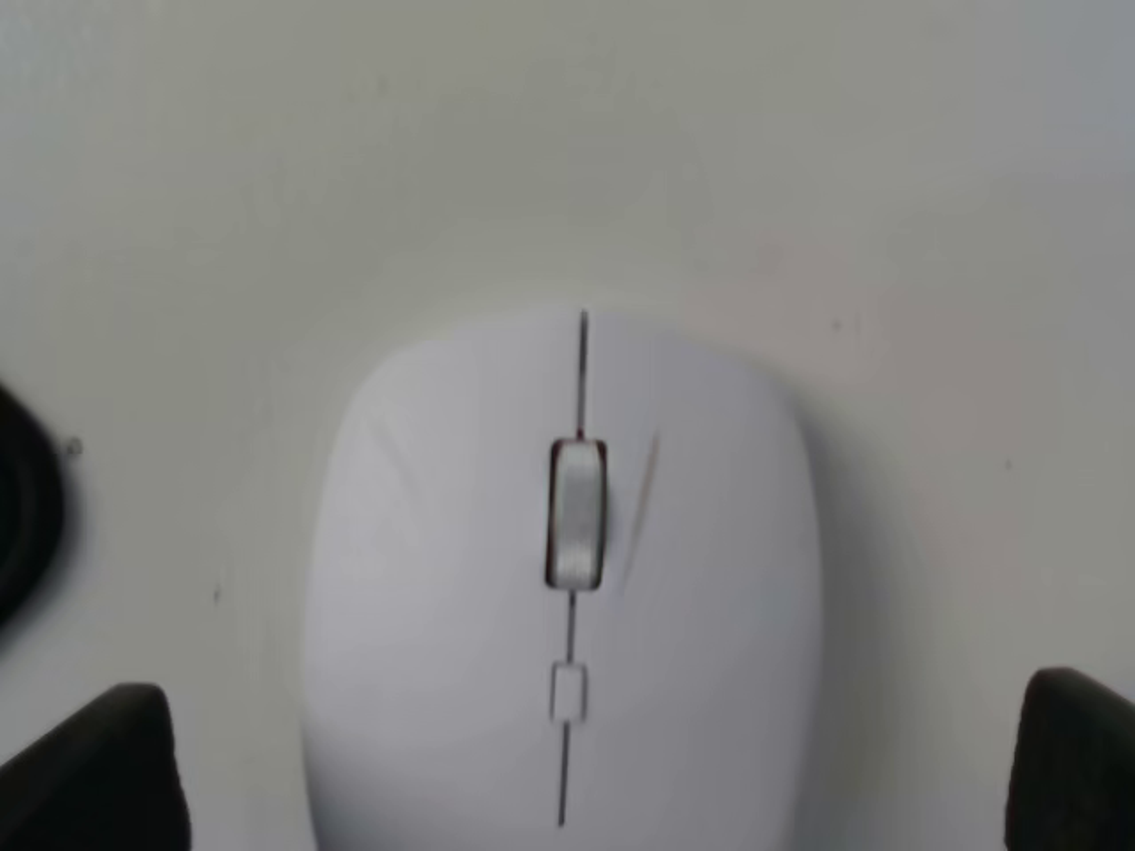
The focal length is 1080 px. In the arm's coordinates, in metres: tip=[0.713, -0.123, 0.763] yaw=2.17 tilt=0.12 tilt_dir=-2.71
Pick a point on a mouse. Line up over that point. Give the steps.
Mouse: at (564, 587)
Spot straight below the gripper: (593, 695)
Offset right in the picture ≈ -0.003 m
Offset up in the picture ≈ 0.013 m
Picture right, in the arm's axes = (cos(yaw), sin(yaw)) = (cos(2.17), sin(2.17)) = (-0.564, 0.826)
Picture up, in the arm's axes = (-sin(yaw), cos(yaw)) = (-0.826, -0.564)
Move = offset right × picture right + offset up × picture up = -0.003 × (-0.564, 0.826) + 0.013 × (-0.826, -0.564) = (-0.009, -0.010) m
New position = tip + move = (0.713, -0.123) + (-0.009, -0.010) = (0.704, -0.133) m
Distance to move = √((-0.009)² + (-0.010)²) = 0.013 m
Lined up before moving (within 0.02 m)? 0.013 < 0.02, so yes
